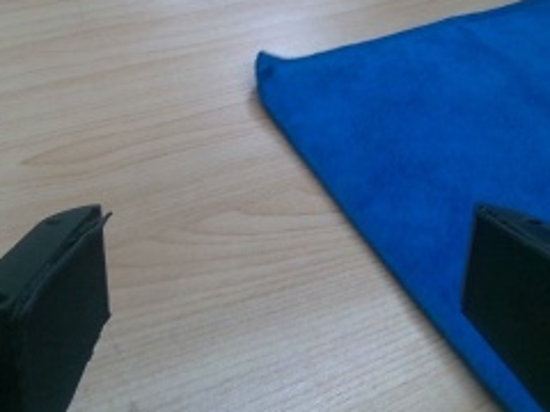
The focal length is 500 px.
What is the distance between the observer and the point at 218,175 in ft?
0.686

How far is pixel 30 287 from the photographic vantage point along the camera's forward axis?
0.222 feet

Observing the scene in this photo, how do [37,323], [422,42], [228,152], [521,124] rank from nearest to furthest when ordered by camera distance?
[37,323], [228,152], [521,124], [422,42]

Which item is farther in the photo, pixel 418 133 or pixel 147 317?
pixel 418 133

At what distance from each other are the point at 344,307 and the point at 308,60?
14.3 cm

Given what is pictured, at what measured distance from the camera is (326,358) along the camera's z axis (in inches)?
6.60

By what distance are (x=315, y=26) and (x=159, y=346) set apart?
211mm

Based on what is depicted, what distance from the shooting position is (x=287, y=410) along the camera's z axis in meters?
0.155

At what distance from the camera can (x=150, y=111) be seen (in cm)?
22.6

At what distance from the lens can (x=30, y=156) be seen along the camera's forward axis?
198mm

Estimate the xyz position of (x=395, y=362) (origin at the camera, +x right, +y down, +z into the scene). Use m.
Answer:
(0.040, 0.053, 0.171)

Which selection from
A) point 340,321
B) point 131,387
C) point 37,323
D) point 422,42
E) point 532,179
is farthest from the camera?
point 422,42

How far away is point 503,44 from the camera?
0.309m

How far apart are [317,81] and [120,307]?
0.154 meters

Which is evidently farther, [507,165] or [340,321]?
[507,165]

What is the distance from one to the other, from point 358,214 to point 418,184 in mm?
34

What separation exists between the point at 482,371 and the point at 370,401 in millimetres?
42

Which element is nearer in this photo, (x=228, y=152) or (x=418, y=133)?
(x=228, y=152)

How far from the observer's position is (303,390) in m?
0.159

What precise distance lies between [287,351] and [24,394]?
0.111 m

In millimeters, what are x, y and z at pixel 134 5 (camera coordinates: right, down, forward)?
(-81, -115, 277)

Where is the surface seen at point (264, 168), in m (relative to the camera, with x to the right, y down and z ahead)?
(-0.005, -0.016, 0.216)

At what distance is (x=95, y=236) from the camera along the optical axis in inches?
3.51
